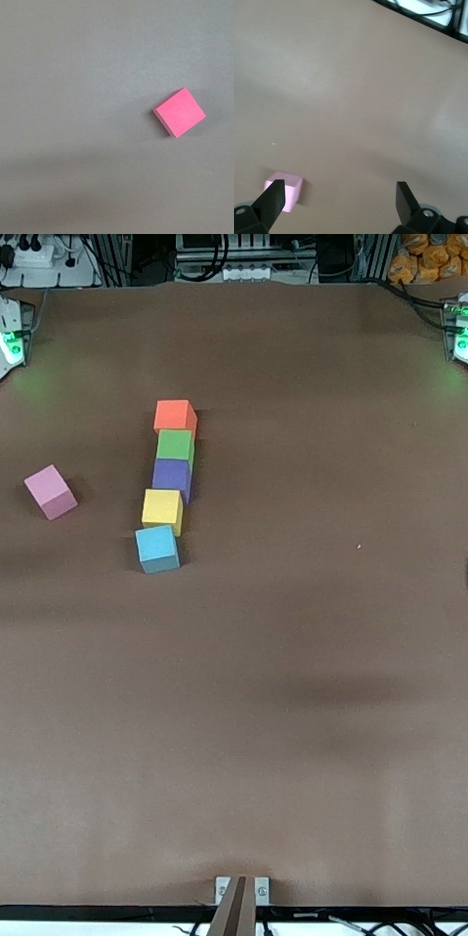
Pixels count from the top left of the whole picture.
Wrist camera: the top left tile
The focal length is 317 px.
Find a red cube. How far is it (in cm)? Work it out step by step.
Pixel: (180, 112)
Edge pixels: (163, 125), (195, 101)
Size in the image = √((195 - 163)² + (125 - 101)²) = 40 px
True size ≈ 6.5 cm
Distance from the camera = focal length × true size / size in the image = 317 × 6.5 / 40 = 51.5 cm
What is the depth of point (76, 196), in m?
0.589
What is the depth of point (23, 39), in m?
0.550
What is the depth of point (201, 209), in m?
0.589
